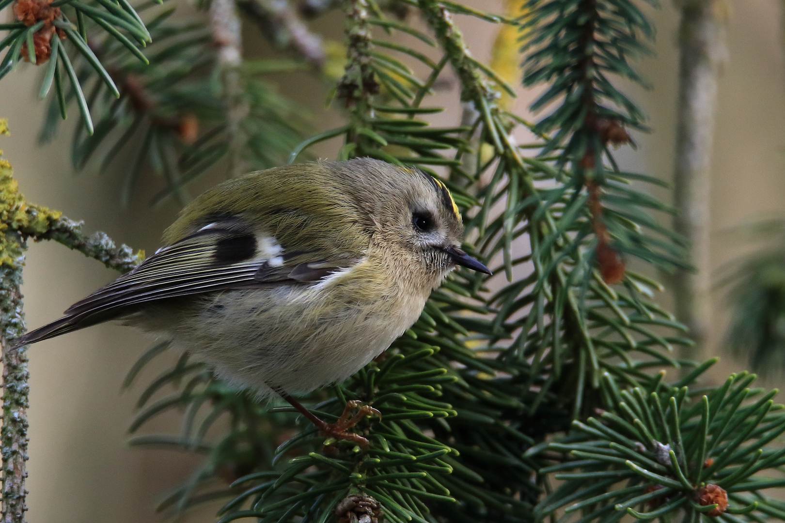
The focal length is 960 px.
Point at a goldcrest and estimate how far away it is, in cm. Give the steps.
Pixel: (290, 272)
Edges: (16, 343), (459, 229)
Span in the image = sqrt((459 - 16)**2 + (343 - 229)**2) = 457 px
Actual span ~ 8.4 cm
Depth = focal length * actual span / span in the image = 960 * 8.4 / 457 = 17.6 cm
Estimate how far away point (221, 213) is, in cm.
18.1
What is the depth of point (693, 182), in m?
0.206
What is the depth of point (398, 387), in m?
0.148
